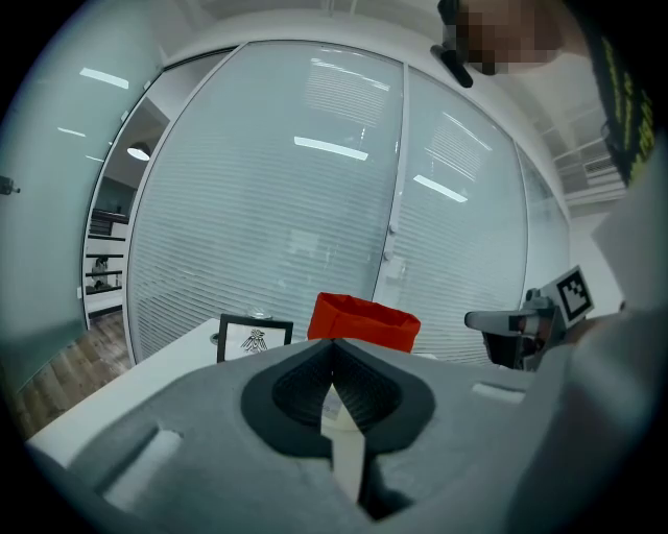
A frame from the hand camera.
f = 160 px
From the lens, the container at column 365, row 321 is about 18.6 cm away.
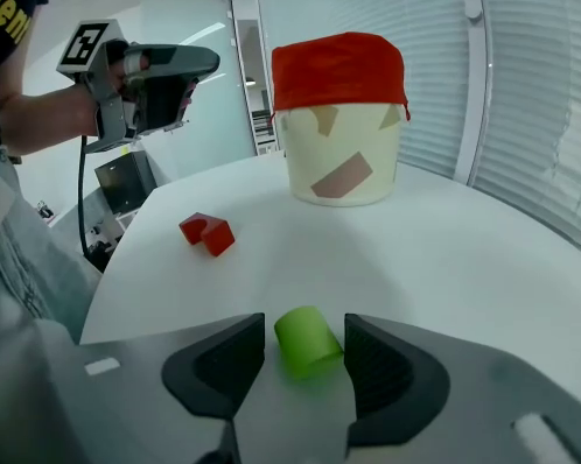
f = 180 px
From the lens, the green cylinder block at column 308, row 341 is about 9.5 cm away.
